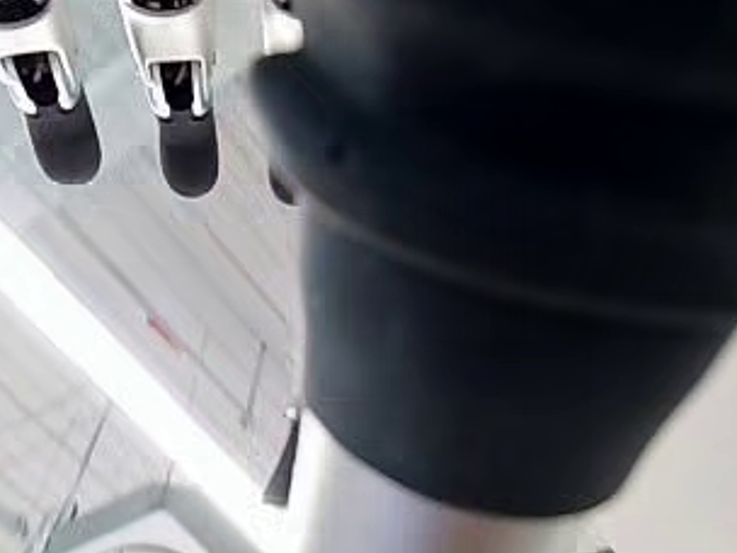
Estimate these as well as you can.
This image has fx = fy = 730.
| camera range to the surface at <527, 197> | 0.051 metres. |
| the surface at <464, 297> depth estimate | 0.058 metres. |
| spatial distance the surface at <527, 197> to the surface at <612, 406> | 0.022 metres. |
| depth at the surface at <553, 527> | 0.073 metres. |
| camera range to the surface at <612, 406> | 0.063 metres. |
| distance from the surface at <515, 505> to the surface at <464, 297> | 0.020 metres. |
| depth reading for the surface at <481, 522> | 0.068 metres. |
